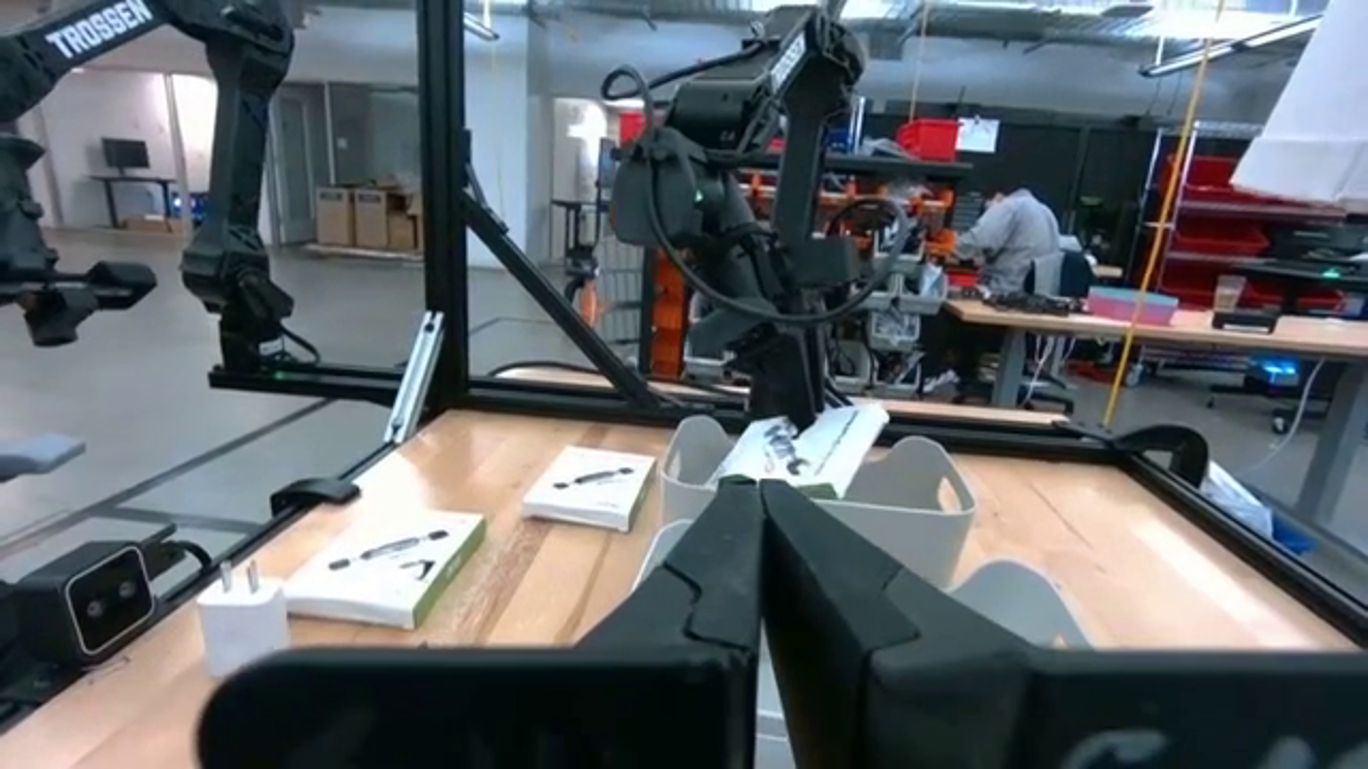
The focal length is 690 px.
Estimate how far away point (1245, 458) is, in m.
2.872
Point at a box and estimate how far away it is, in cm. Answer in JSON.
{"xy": [334, 214], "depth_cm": 488.1}
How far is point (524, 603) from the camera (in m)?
0.421
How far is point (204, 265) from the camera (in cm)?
71.1
